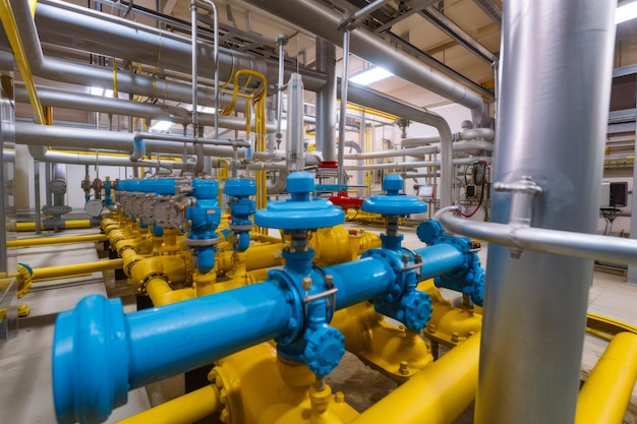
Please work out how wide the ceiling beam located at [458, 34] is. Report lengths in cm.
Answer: Close to 13.8 cm.
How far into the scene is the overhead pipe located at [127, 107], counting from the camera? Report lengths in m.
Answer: Looks like 3.939 m.
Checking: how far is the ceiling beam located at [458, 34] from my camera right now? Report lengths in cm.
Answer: Roughly 389.1 cm from the viewpoint.
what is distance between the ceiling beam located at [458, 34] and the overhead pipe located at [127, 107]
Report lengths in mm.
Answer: roughly 3826 mm
